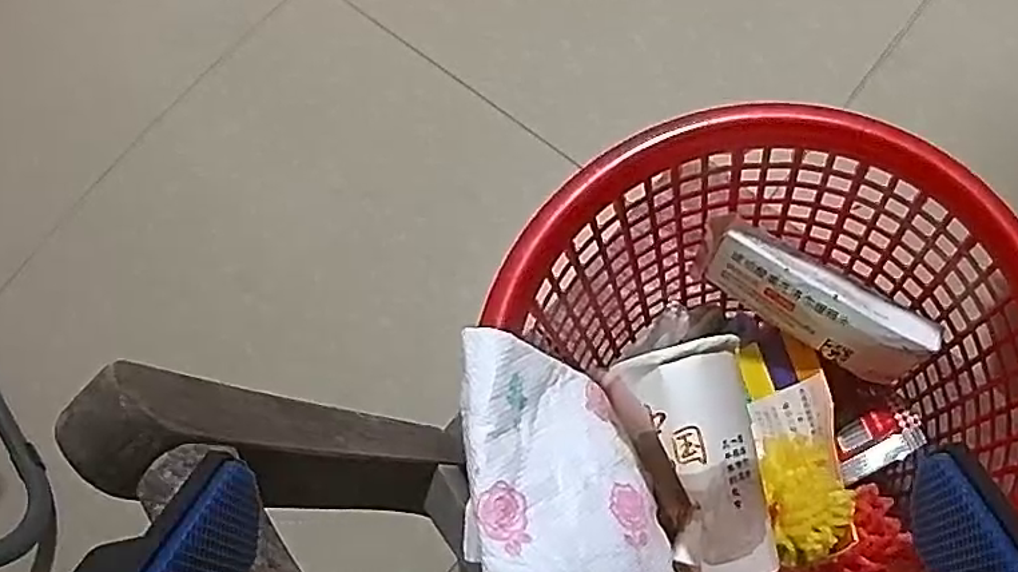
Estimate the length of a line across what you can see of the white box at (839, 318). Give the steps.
Physical size ≈ 10.2 cm
Edges: (707, 249), (923, 362)
Size in pixels = √((923 - 707)² + (362 - 249)²) = 244 px
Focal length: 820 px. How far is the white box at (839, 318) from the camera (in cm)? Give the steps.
Distance from the camera = focal length × physical size / size in pixels = 820 × 10.2 / 244 = 34.3 cm
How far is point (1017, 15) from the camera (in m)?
0.85
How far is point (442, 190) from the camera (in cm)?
80.7
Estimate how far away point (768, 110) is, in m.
0.30
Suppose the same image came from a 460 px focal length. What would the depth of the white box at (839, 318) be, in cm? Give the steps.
Distance from the camera = focal length × physical size / size in pixels = 460 × 10.2 / 244 = 19.2 cm
